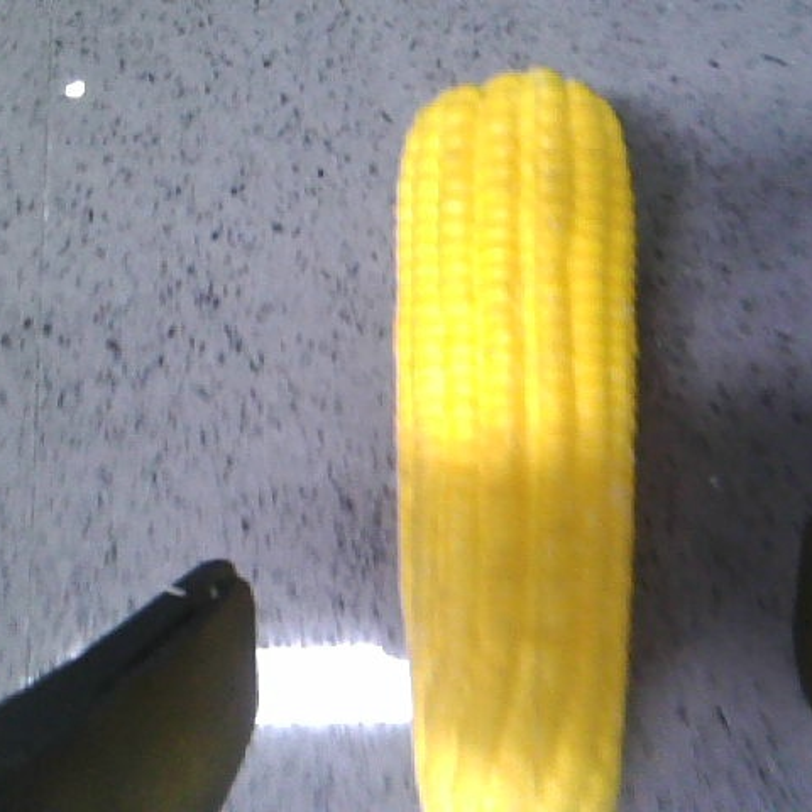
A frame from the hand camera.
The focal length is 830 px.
From the wrist cam's viewpoint, getting the tool on the corn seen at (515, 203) means going up.
To line the gripper up with the corn, it needs to move 0.4 centimetres to the left.
The approach-axis offset between the TCP and the corn is 6.5 centimetres.
